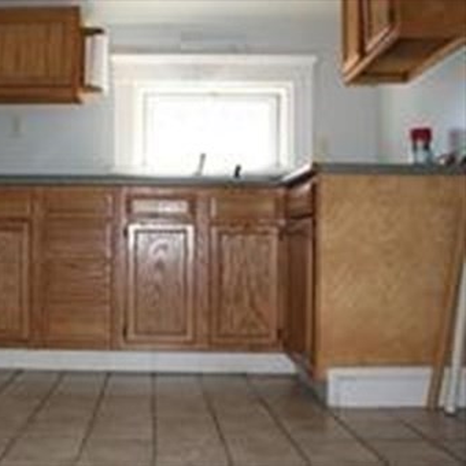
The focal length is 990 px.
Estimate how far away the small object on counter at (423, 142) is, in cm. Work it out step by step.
Edges: (425, 126), (426, 162)
Physical size ≈ 16.5 cm
Apparent size = √((426 - 425)² + (162 - 126)²) = 36 px
Distance = focal length × physical size / apparent size = 990 × 16.5 / 36 = 453.8 cm
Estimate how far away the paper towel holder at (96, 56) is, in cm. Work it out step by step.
Edges: (94, 27), (96, 92)
Physical size ≈ 37.8 cm
Apparent size = √((96 - 94)² + (92 - 27)²) = 65 px
Distance = focal length × physical size / apparent size = 990 × 37.8 / 65 = 575.7 cm
